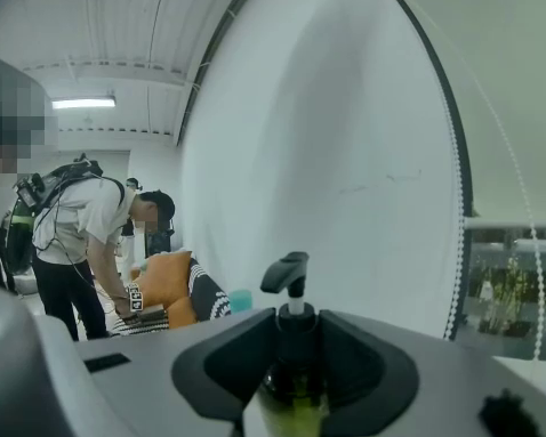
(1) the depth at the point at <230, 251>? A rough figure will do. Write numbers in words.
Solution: sixty-four centimetres
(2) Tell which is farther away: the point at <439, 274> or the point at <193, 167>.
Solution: the point at <193, 167>
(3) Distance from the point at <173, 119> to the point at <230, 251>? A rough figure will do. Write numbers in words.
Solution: three hundred twenty-seven centimetres
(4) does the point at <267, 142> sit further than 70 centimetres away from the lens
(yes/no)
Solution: no
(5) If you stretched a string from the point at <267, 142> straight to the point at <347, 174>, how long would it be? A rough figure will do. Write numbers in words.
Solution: twenty-five centimetres
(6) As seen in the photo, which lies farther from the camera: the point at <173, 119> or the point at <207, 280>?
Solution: the point at <173, 119>
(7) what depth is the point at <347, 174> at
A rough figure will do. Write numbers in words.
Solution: twenty-two centimetres
